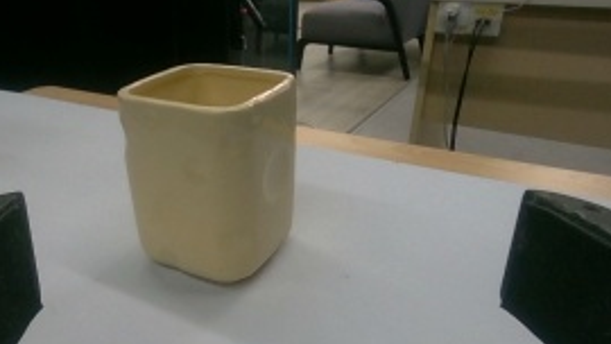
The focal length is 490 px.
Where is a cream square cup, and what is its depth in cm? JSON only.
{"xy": [207, 114], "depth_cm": 23.9}
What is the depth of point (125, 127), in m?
0.271
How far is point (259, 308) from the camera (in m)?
0.279
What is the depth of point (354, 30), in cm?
326.1
